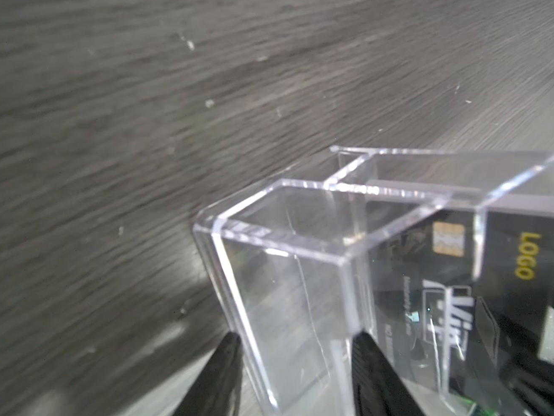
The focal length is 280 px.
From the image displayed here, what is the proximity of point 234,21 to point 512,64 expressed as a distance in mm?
210

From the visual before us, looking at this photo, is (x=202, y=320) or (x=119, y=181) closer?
(x=119, y=181)

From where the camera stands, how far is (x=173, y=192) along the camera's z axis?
0.078m

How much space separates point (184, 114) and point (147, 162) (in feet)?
0.049

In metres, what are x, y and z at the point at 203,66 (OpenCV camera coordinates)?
(-0.019, -0.035, 0.073)

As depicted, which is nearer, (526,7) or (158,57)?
(158,57)

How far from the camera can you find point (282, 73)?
86mm

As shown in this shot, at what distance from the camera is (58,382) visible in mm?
75

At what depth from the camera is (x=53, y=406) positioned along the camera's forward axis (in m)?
0.075

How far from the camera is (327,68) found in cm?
9.5

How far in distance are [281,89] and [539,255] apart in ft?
0.271

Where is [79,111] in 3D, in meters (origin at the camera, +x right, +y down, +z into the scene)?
(-0.043, -0.020, 0.062)

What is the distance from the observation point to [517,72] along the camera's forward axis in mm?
194

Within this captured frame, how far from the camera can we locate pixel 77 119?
0.062 meters

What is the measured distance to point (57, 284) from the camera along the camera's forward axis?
0.225ft

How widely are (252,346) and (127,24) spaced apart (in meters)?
0.098

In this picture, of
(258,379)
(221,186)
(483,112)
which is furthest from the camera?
(483,112)

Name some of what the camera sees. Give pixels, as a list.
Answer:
- black card [493,280]
